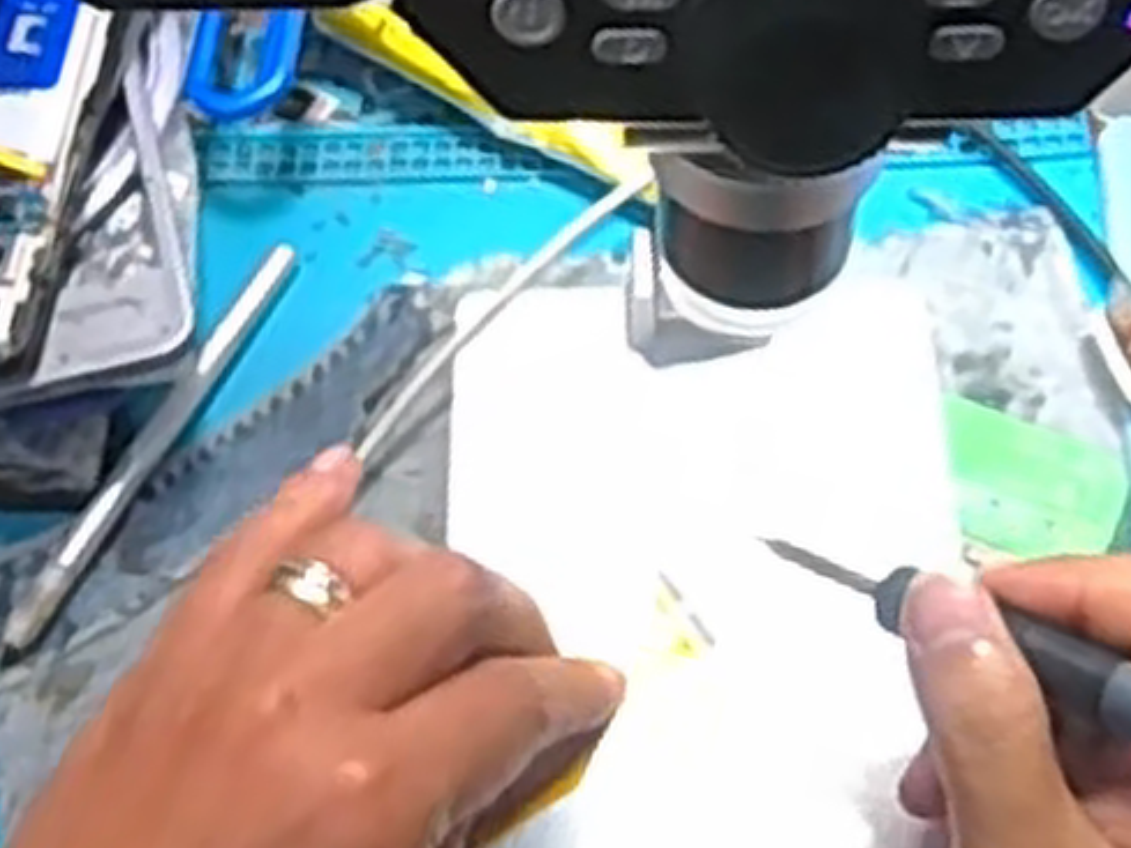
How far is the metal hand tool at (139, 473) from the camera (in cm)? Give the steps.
Opposite edges: (290, 248), (1, 664)
Real size parallel to the image plane ≈ 12.5 cm
Size in pixels = sqrt((290 - 1)^2 + (664 - 248)^2) = 507 px
Focal length ≈ 1820 px
Depth = focal length * real size / size in pixels = 1820 * 12.5 / 507 = 44.9 cm
